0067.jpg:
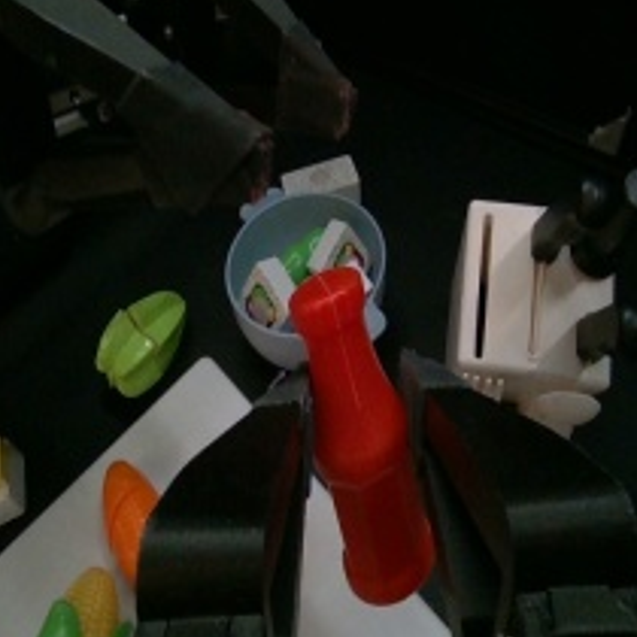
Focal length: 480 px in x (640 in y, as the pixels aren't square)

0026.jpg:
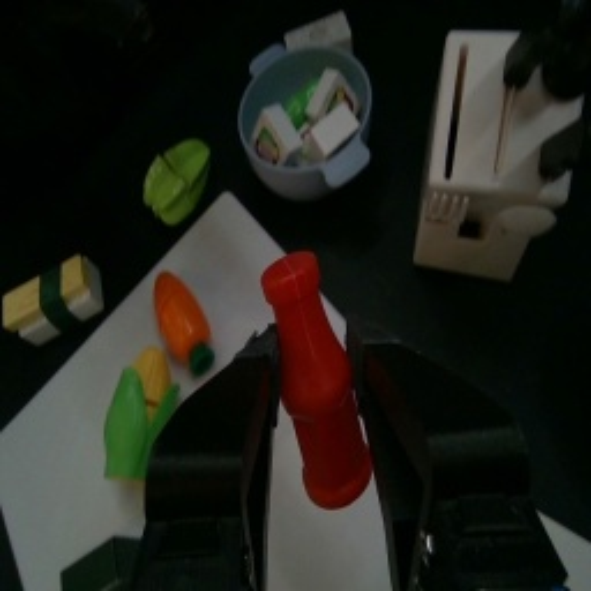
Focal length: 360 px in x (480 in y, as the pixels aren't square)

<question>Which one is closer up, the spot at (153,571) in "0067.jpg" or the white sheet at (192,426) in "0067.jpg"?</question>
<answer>spot at (153,571) in "0067.jpg"</answer>
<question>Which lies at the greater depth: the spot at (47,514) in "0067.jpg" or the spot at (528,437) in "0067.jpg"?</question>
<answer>spot at (47,514) in "0067.jpg"</answer>
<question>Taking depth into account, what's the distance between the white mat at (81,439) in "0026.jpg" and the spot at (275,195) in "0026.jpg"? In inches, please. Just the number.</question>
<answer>9.2</answer>
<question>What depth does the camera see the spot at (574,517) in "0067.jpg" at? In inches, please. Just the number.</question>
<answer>2.8</answer>
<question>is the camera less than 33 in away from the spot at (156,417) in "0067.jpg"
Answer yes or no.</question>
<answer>Yes</answer>
